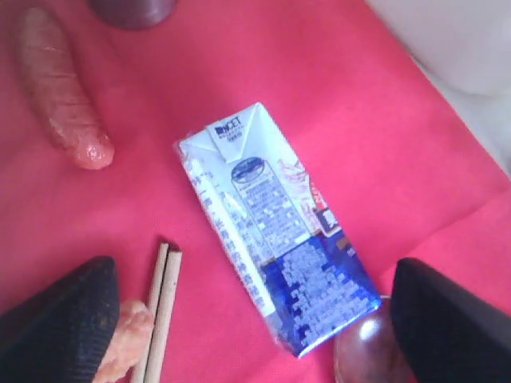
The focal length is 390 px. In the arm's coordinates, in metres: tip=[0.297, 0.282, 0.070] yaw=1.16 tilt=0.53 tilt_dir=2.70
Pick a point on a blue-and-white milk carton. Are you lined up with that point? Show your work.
Blue-and-white milk carton: pixel (271, 224)
Going straight down, the gripper lands at: (253, 276)
Offset right in the picture ≈ 0.007 m
Offset up in the picture ≈ 0.022 m
Picture right, in the arm's axes = (cos(yaw), sin(yaw)) = (cos(1.16), sin(1.16)) = (0.399, 0.917)
Picture up, in the arm's axes = (-sin(yaw), cos(yaw)) = (-0.917, 0.399)
Move = offset right * picture right + offset up * picture up = 0.007 * (0.399, 0.917) + 0.022 * (-0.917, 0.399) = (-0.017, 0.015) m
Target = tip + move = (0.297, 0.282) + (-0.017, 0.015) = (0.280, 0.297) m
Length of the move = sqrt((-0.017)^2 + 0.015^2) = 0.023 m
Lined up (within 0.02 m)? 0.023 >= 0.02, so no
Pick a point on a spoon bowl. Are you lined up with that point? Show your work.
Spoon bowl: pixel (371, 354)
Going straight down, the gripper lands at: (253, 276)
Offset right in the picture ≈ 0.059 m
Offset up in the picture ≈ -0.039 m
Picture right, in the arm's axes = (cos(yaw), sin(yaw)) = (cos(1.16), sin(1.16)) = (0.399, 0.917)
Picture up, in the arm's axes = (-sin(yaw), cos(yaw)) = (-0.917, 0.399)
Move = offset right * picture right + offset up * picture up = 0.059 * (0.399, 0.917) + (-0.039) * (-0.917, 0.399) = (0.059, 0.039) m
Target = tip + move = (0.297, 0.282) + (0.059, 0.039) = (0.356, 0.321) m
Length of the move = sqrt(0.059^2 + 0.039^2) = 0.071 m
Lined up (within 0.02 m)? 0.071 >= 0.02, so no
